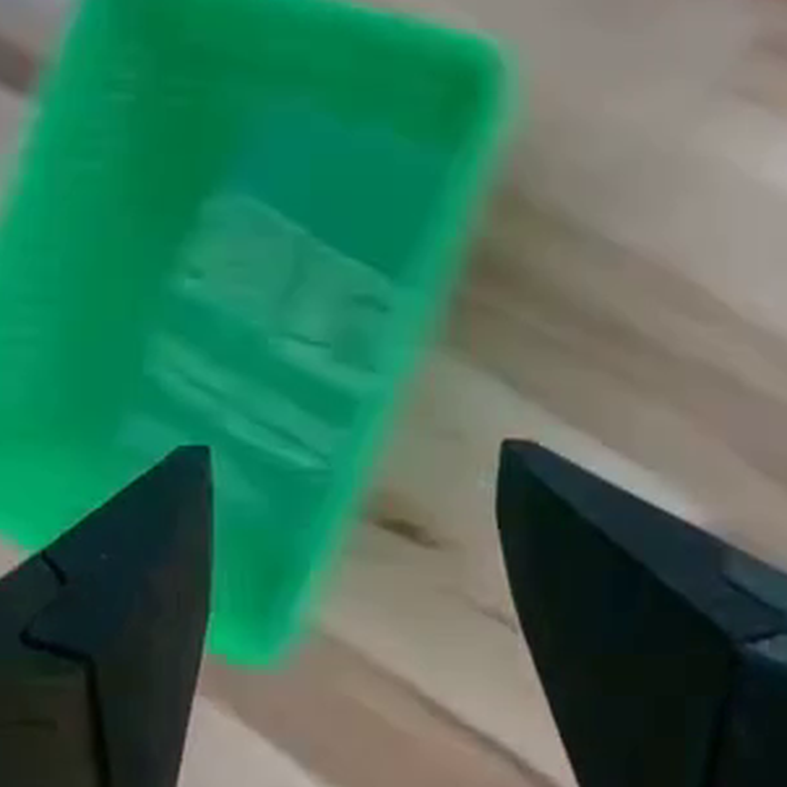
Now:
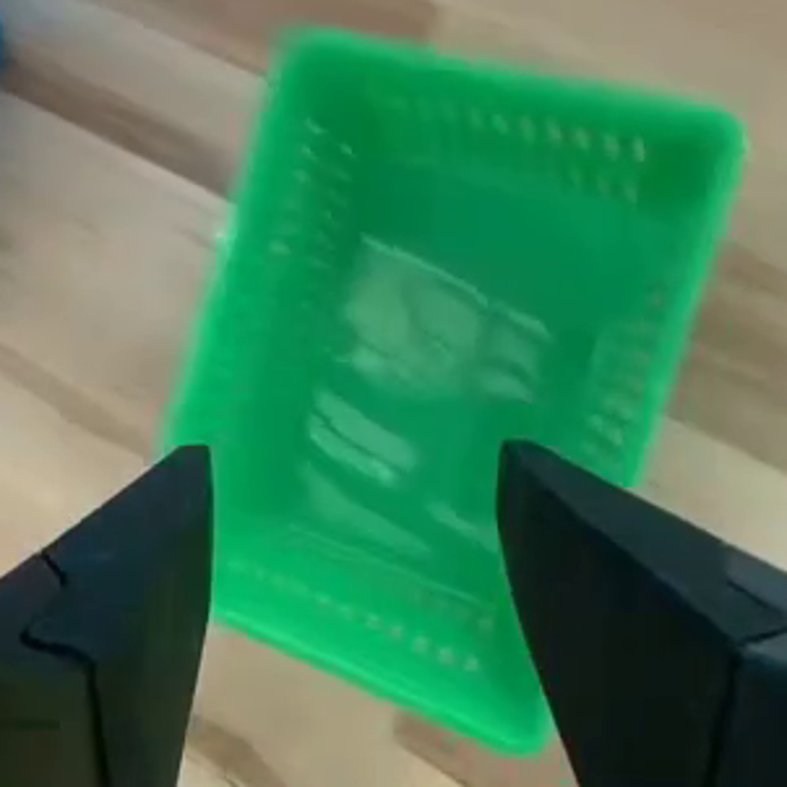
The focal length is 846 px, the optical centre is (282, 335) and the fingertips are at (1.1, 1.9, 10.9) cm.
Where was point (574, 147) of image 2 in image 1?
[365, 75]
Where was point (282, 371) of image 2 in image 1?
[105, 292]
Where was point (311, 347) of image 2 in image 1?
[139, 274]
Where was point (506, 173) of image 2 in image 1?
[318, 102]
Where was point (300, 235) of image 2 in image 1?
[122, 156]
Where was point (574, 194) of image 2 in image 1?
[379, 126]
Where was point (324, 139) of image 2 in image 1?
[142, 59]
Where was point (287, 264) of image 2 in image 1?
[104, 183]
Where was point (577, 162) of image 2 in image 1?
[370, 91]
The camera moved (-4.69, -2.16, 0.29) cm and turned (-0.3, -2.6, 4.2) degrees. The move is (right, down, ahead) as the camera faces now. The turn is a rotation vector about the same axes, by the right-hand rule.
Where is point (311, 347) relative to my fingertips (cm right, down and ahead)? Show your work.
Match in image 1: (139, 274)
Lens distortion: small
With the camera's turn undone = (139, 274) rotated by (0.3, 2.6, -4.2) degrees = (174, 279)
Parallax in x = 174 - 311 = -137 px
Pixels from centre = 174 - 282 = -108 px
Depth = (focal length × move right - pixels from centre × move ahead) / parallax = (846 × (-4.69) - (-108) × 0.29) / (-137) = (-3967.74 - (-31.32)) / (-137) = -3936.42 / (-137) = 28.7 cm
Right of the camera = (x - centre x) × depth / focal length = (311 - 282) × 28.7 / 846 = 1.0 cm
Down from the camera = (y - centre y) × depth / focal length = (347 - 335) × 28.7 / 846 = 0.4 cm
From the fingertips = (right, down, depth) - fingertips = (1.0, 0.4, 28.7) - (1.1, 1.9, 10.9) = (-0.1, -1.5, 17.8) cm
Between the fingers? no
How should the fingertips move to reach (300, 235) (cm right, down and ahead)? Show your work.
Match in image 1: (122, 156)
Lens distortion: small
With the camera's turn undone = (122, 156) rotated by (0.3, 2.6, -4.2) degrees = (149, 164)
Parallax in x = 149 - 300 = -151 px
Pixels from centre = 149 - 282 = -133 px
Depth = (focal length × move right - pixels from centre × move ahead) / parallax = (846 × (-4.69) - (-133) × 0.29) / (-151) = (-3967.74 - (-38.57)) / (-151) = -3929.17 / (-151) = 26.0 cm
Right of the camera = (x - centre x) × depth / focal length = (300 - 282) × 26.0 / 846 = 0.6 cm
Down from the camera = (y - centre y) × depth / focal length = (235 - 335) × 26.0 / 846 = -3.1 cm
From the fingertips = (right, down, depth) - fingertips = (0.6, -3.1, 26.0) - (1.1, 1.9, 10.9) = (-0.5, -5.0, 15.1) cm
Between the fingers? no
